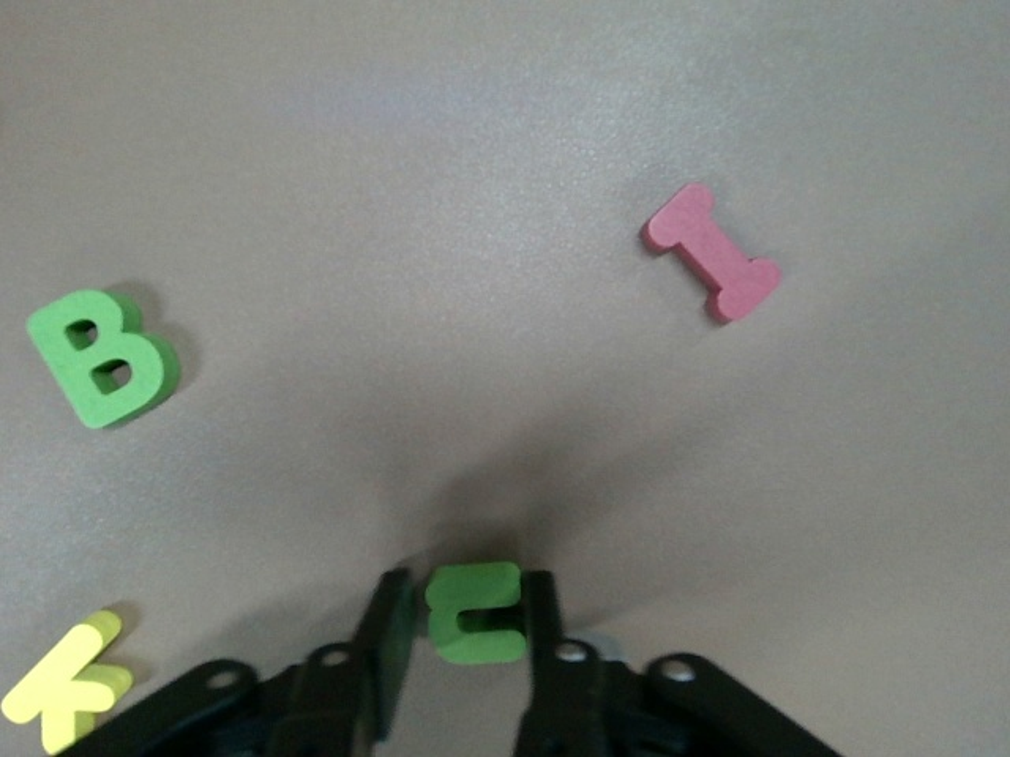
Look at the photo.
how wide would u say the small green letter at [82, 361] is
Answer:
About 0.9 in.
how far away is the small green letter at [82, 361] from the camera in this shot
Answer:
About 5.6 in.
